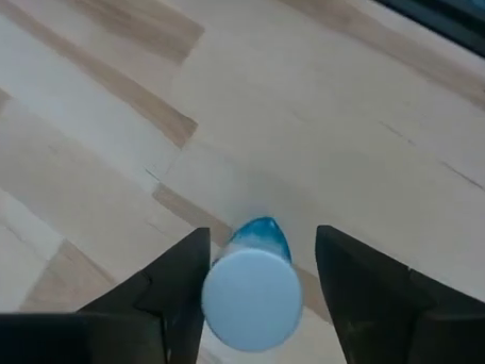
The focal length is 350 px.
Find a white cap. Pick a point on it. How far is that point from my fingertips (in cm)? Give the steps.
Where the fingertips would meet: pixel (267, 235), depth ~ 11.0 cm
White cap: pixel (252, 287), depth ~ 7.6 cm
Ahead = object depth - fingertip depth = 7.6 - 11.0 = -3.4 cm
Right of the fingertips ~ -0.6 cm
Down from the fingertips ~ 0.6 cm
Straight-line distance = sqrt(ahead**2 + right**2 + down**2) = sqrt((-3.4)**2 + (-0.6)**2 + 0.6**2) = 3.5 cm
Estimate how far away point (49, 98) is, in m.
0.187
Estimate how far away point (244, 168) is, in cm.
16.9
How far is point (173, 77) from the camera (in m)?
0.179
